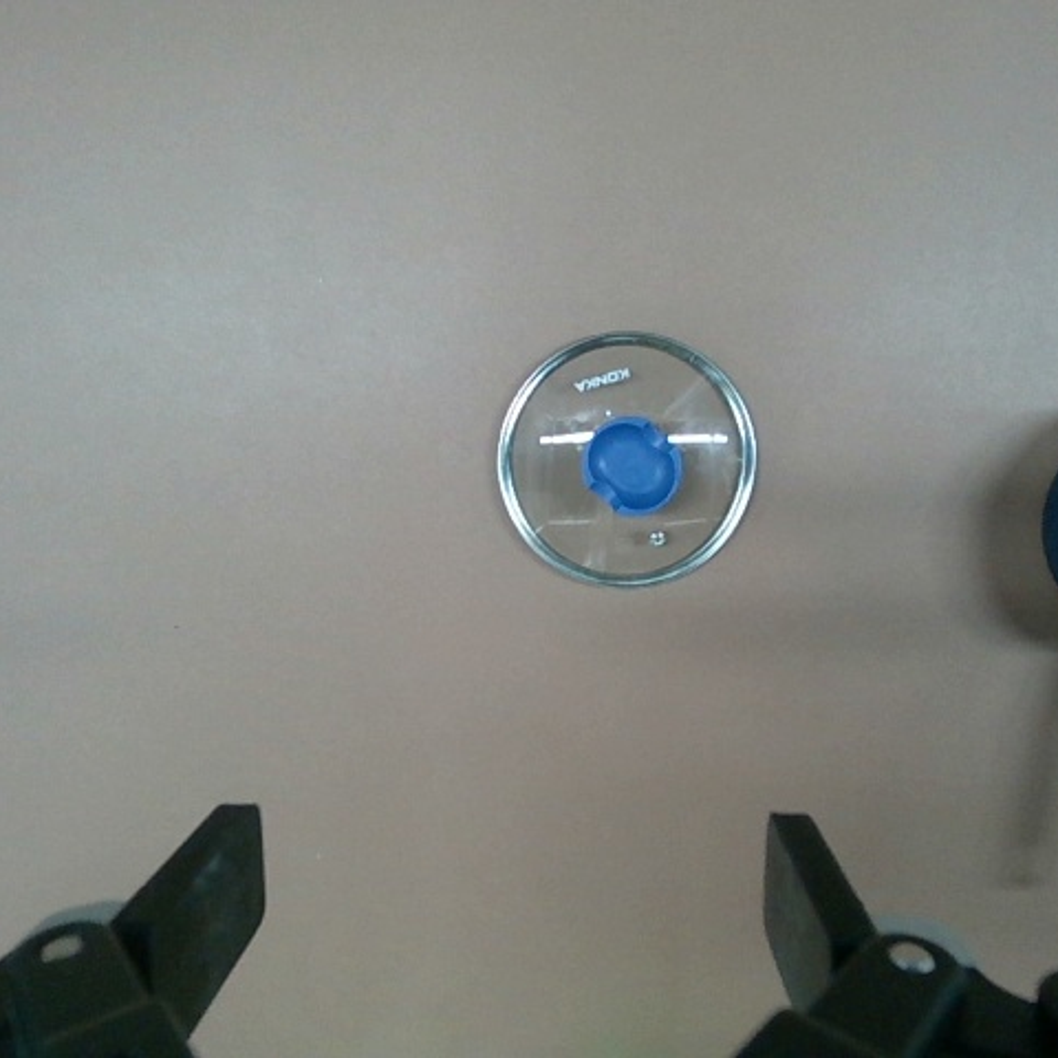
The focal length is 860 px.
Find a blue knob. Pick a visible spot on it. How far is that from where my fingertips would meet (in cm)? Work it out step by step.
Where the fingertips would meet: pixel (515, 861), depth ≈ 16.4 cm
Blue knob: pixel (633, 468), depth ≈ 52.0 cm
Forward = object depth − fingertip depth = 52.0 − 16.4 = 35.6 cm
Right of the fingertips ≈ 5.0 cm
Down from the fingertips ≈ -10.5 cm
Total distance = √(forward² + right² + down²) = √(35.6² + 5.0² + (-10.5)²) = 37.5 cm
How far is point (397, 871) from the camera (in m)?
0.628
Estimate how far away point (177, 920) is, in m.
0.117
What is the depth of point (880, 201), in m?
0.558
